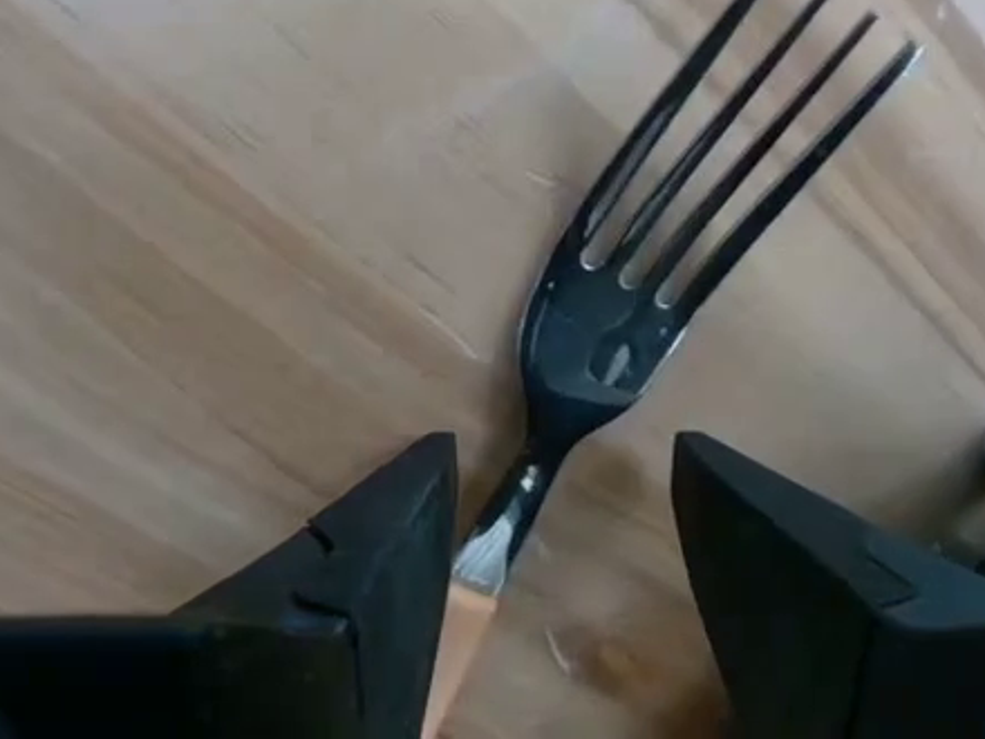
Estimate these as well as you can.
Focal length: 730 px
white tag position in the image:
no white tag in view
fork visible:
yes
